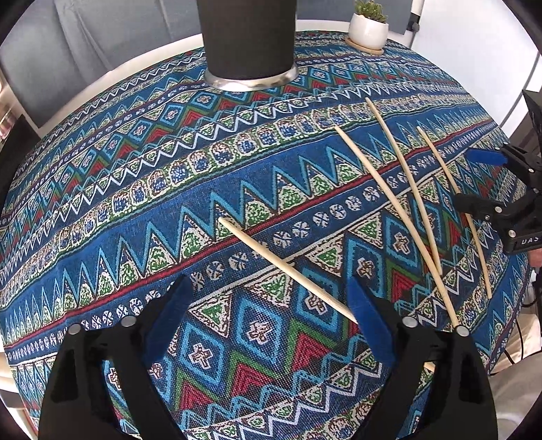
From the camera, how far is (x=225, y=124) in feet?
0.568

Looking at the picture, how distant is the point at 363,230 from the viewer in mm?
133

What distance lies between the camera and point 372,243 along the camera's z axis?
0.129 m

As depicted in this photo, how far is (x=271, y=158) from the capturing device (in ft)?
0.515

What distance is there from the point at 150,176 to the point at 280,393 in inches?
6.92

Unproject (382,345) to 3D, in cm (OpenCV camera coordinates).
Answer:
(4.3, 4.8, 6.4)

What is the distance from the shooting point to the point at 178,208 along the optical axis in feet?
0.455

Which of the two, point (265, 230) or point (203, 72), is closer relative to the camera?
point (265, 230)

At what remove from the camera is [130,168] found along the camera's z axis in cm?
15.5

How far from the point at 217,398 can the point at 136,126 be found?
24.8cm

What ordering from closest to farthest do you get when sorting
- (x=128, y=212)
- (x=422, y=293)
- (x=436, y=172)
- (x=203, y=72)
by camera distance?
(x=422, y=293) → (x=128, y=212) → (x=436, y=172) → (x=203, y=72)

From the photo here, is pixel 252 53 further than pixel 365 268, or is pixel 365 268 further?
pixel 252 53

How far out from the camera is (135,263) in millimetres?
121

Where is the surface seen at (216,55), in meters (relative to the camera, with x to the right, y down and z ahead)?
(-0.057, -0.172, 0.171)

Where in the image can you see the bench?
(86, 49)

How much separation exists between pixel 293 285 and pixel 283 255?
0.019 meters

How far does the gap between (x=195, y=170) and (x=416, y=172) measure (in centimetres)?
18.5

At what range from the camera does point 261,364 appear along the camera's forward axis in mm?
98
